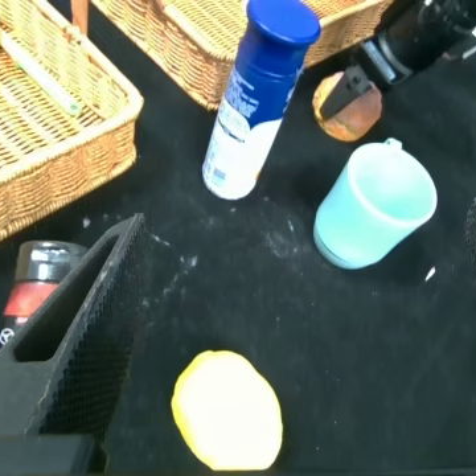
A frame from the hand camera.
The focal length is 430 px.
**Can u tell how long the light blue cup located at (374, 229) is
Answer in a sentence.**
In real life, the light blue cup located at (374, 229) is about 0.114 m long.

